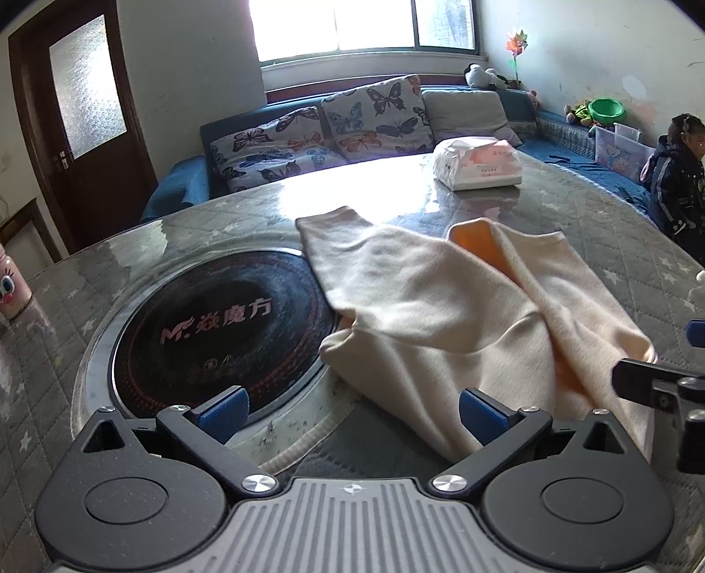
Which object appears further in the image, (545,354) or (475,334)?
(475,334)

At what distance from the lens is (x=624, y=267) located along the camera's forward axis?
26.6 cm

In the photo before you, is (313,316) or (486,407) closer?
(486,407)

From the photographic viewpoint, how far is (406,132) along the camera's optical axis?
1661 millimetres

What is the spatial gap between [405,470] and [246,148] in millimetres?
1714

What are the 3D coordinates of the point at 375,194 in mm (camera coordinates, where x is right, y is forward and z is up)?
(33, 441, 163)

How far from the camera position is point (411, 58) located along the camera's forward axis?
2.079 m

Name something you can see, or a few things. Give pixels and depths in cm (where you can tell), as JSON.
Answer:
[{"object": "quilted grey table", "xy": [594, 229], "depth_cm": 32.7}, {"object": "cream garment", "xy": [440, 308], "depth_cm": 21.4}, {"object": "round black cooktop", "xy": [220, 326], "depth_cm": 27.8}, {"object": "child", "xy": [679, 180]}]

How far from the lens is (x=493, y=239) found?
0.706 feet

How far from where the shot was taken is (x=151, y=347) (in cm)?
26.6

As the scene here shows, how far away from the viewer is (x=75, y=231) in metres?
1.643

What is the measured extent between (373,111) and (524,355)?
181.8 cm

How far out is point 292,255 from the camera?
13.67 inches

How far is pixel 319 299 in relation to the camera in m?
0.289

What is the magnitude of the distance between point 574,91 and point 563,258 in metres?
2.385

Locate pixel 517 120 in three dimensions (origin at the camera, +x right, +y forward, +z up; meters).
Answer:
(1.153, 1.804, 1.332)

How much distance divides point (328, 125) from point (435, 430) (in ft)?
5.895

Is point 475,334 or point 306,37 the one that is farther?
point 306,37
